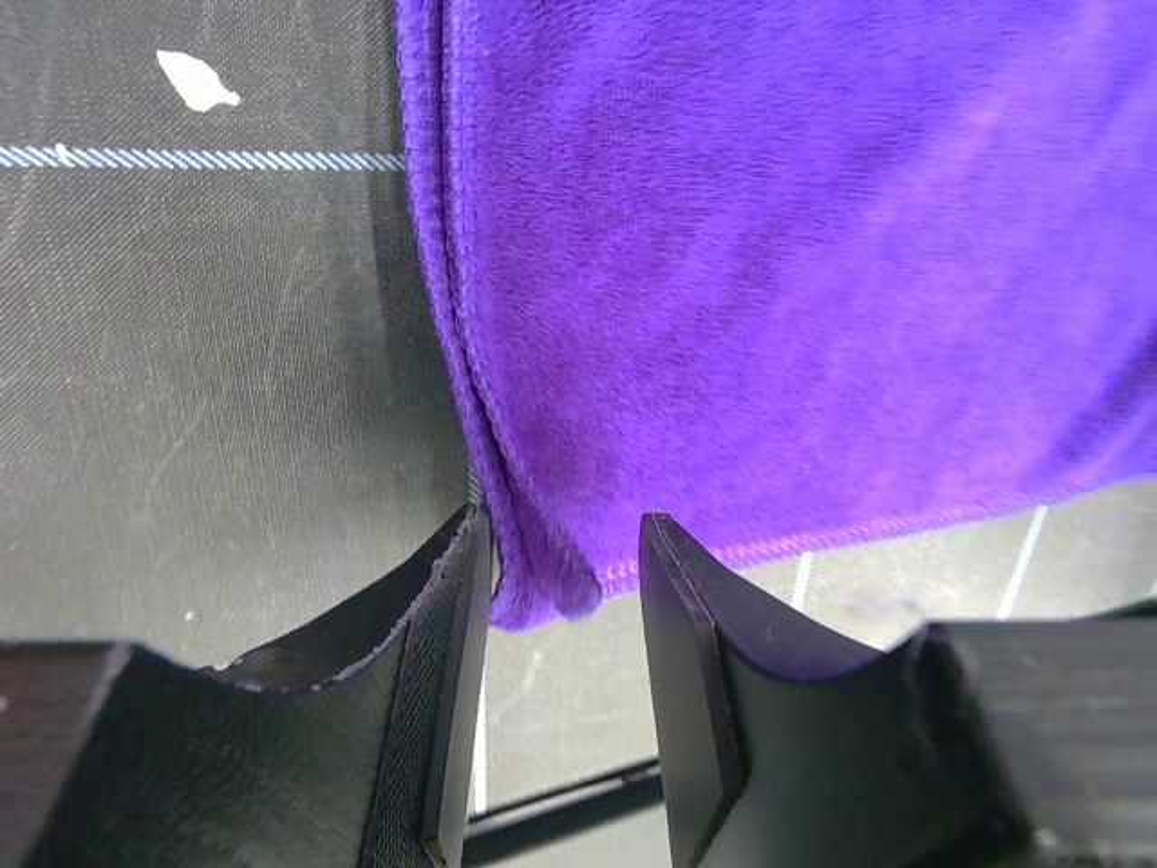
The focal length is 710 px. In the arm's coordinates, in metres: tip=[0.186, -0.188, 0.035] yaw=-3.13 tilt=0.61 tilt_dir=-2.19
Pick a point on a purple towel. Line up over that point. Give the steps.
Purple towel: at (792, 272)
Going straight down, the gripper lands at: (541, 496)
Offset right in the image ≈ 0.066 m
Offset up in the image ≈ 0.045 m
Image right, in the arm's axes = (cos(yaw), sin(yaw)) = (cos(-3.13), sin(-3.13)) = (-1.000, -0.012)
Image up, in the arm's axes = (-sin(yaw), cos(yaw)) = (0.012, -1.000)
Move = offset right × image right + offset up × image up = 0.066 × (-1.000, -0.012) + 0.045 × (0.012, -1.000) = (-0.065, -0.046) m
Target = tip + move = (0.186, -0.188) + (-0.065, -0.046) = (0.121, -0.234) m
Distance to move = √((-0.065)² + (-0.046)²) = 0.080 m
Lined up before moving (within 0.02 m)? 0.080 ≥ 0.02, so no
